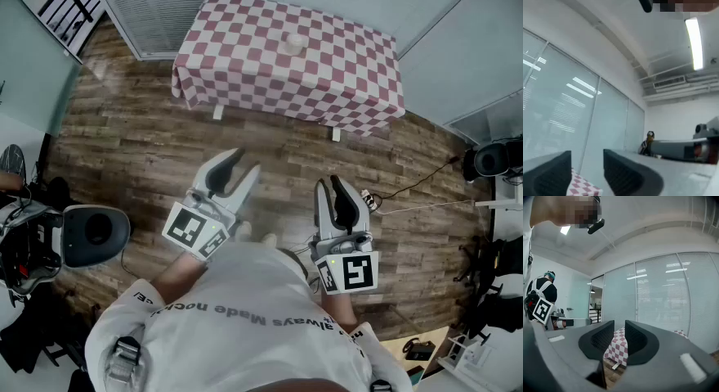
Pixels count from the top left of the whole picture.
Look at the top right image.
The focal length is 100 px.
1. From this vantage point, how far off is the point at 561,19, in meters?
Depth: 1.548 meters.
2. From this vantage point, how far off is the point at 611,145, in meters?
Depth: 2.134 meters.
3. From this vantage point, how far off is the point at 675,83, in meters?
Depth: 3.531 meters.
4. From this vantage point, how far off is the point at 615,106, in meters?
Depth: 2.461 meters.
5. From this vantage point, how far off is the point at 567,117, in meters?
Depth: 1.344 meters.
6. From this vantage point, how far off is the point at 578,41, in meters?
Depth: 1.850 meters.
